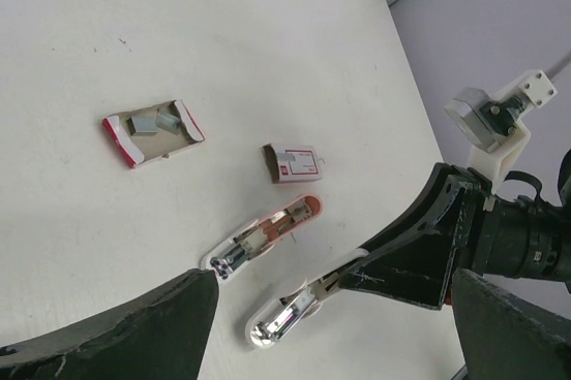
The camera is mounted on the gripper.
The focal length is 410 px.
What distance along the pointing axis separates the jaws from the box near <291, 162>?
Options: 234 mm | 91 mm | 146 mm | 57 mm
234 mm
